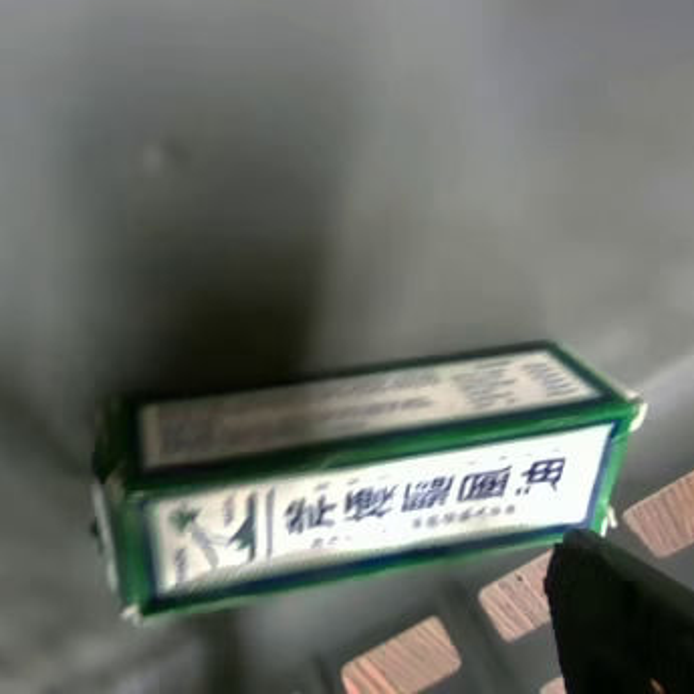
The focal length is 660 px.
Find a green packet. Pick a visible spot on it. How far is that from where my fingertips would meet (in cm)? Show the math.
Where the fingertips would meet: at (251, 564), depth ≈ 9.5 cm
Green packet: at (352, 473), depth ≈ 11.2 cm
Ahead = object depth - fingertip depth = 11.2 - 9.5 = 1.7 cm
Right of the fingertips ≈ 1.7 cm
Down from the fingertips ≈ -1.0 cm
Distance = √(ahead² + right² + down²) = √(1.7² + 1.7² + (-1.0)²) = 2.6 cm
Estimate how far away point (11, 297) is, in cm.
11.1
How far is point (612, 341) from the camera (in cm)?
14.0
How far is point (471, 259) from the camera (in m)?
0.12
